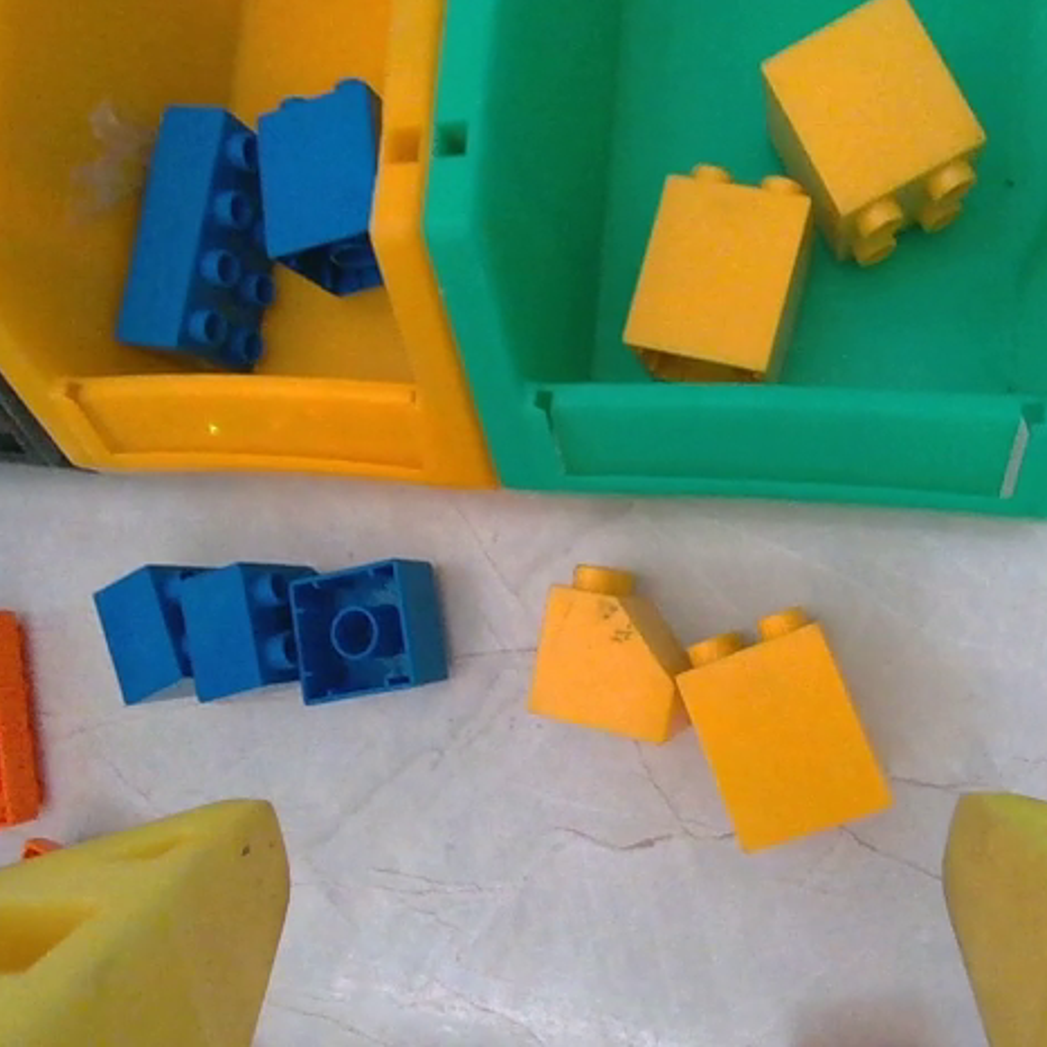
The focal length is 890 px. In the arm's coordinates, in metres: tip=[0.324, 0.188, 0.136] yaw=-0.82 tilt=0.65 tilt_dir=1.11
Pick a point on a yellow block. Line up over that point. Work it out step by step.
Yellow block: at (875, 126)
Going straight down, the gripper lands at: (727, 743)
Error right in the image: about 0.035 m
Error up in the image: about 0.124 m
Image right, in the arm's axes = (cos(yaw), sin(yaw)) = (cos(-0.82), sin(-0.82)) = (0.682, -0.731)
Image up, in the arm's axes = (-sin(yaw), cos(yaw)) = (0.731, 0.682)
Move = error right * image right + error up * image up = 0.035 * (0.682, -0.731) + 0.124 * (0.731, 0.682) = (0.115, 0.059) m
New position = tip + move = (0.324, 0.188) + (0.115, 0.059) = (0.439, 0.247) m
Distance to move = sqrt(0.115^2 + 0.059^2) = 0.129 m
Lined up before moving (within 0.02 m)? 0.129 >= 0.02, so no
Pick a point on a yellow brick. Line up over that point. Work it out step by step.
Yellow brick: at (780, 733)
Going straight down, the gripper lands at: (727, 743)
Error right in the image: about 0.010 m
Error up in the image: about 0.002 m
Image right, in the arm's axes = (cos(yaw), sin(yaw)) = (cos(-0.82), sin(-0.82)) = (0.682, -0.731)
Image up, in the arm's axes = (-sin(yaw), cos(yaw)) = (0.731, 0.682)
Move = error right * image right + error up * image up = 0.010 * (0.682, -0.731) + 0.002 * (0.731, 0.682) = (0.008, -0.006) m
New position = tip + move = (0.324, 0.188) + (0.008, -0.006) = (0.332, 0.182) m
Distance to move = sqrt(0.008^2 + (-0.006)^2) = 0.010 m
Lined up before moving (within 0.02 m)? 0.010 < 0.02, so yes
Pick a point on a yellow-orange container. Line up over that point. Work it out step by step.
Yellow-orange container: at (61, 68)
Going straight down, the gripper lands at: (727, 743)
Error right in the image: about -0.148 m
Error up in the image: about 0.156 m
Image right, in the arm's axes = (cos(yaw), sin(yaw)) = (cos(-0.82), sin(-0.82)) = (0.682, -0.731)
Image up, in the arm's axes = (-sin(yaw), cos(yaw)) = (0.731, 0.682)
Move = error right * image right + error up * image up = -0.148 * (0.682, -0.731) + 0.156 * (0.731, 0.682) = (0.013, 0.215) m
New position = tip + move = (0.324, 0.188) + (0.013, 0.215) = (0.337, 0.403) m
Distance to move = sqrt(0.013^2 + 0.215^2) = 0.215 m
Lined up before moving (within 0.02 m)? 0.215 >= 0.02, so no
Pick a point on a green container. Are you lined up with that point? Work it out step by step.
Green container: at (960, 374)
Going straight down, the gripper lands at: (727, 743)
Error right in the image: about 0.052 m
Error up in the image: about 0.080 m
Image right, in the arm's axes = (cos(yaw), sin(yaw)) = (cos(-0.82), sin(-0.82)) = (0.682, -0.731)
Image up, in the arm's axes = (-sin(yaw), cos(yaw)) = (0.731, 0.682)
Move = error right * image right + error up * image up = 0.052 * (0.682, -0.731) + 0.080 * (0.731, 0.682) = (0.094, 0.017) m
New position = tip + move = (0.324, 0.188) + (0.094, 0.017) = (0.418, 0.205) m
Distance to move = sqrt(0.094^2 + 0.017^2) = 0.096 m
Lined up (within 0.02 m)? 0.096 >= 0.02, so no
